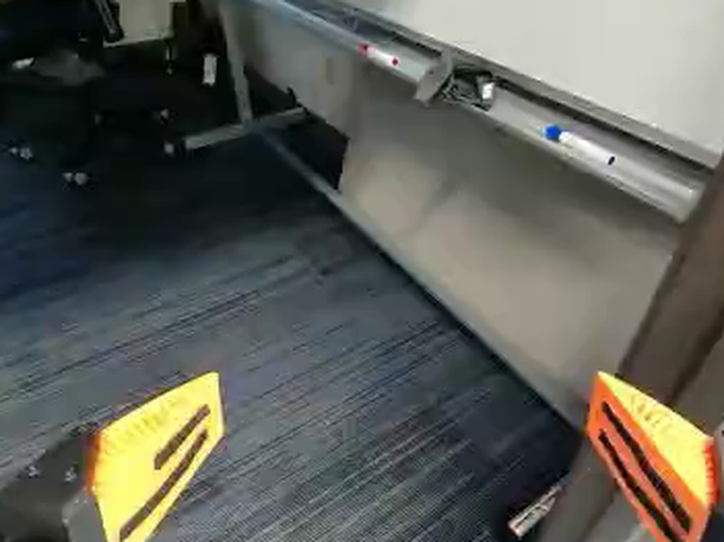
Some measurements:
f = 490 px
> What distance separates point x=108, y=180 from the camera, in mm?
1986
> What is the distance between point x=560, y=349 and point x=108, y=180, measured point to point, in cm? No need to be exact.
177
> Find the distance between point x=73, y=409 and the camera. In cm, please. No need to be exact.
119
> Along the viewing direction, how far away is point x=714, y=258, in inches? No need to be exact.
12
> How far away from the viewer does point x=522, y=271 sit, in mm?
1160
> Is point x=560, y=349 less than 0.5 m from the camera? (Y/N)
N
